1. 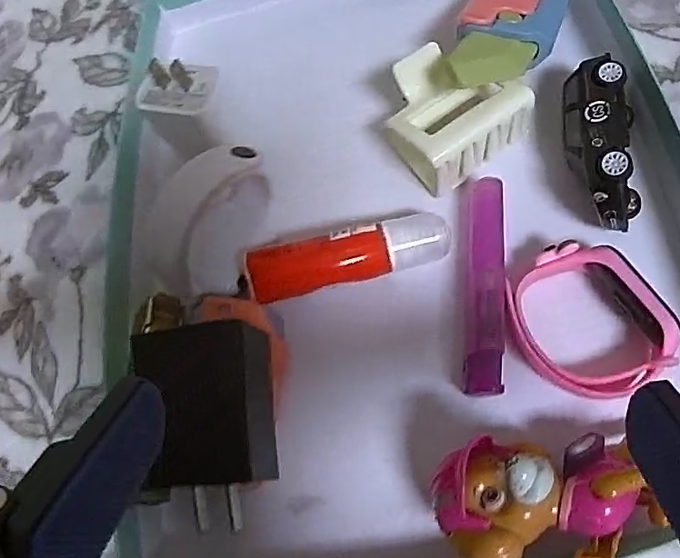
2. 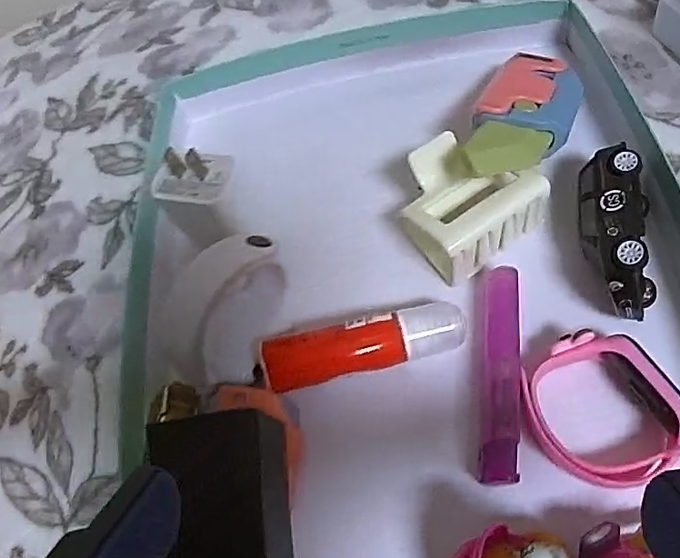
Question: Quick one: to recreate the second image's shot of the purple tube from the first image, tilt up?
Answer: yes

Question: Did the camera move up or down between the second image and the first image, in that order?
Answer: down

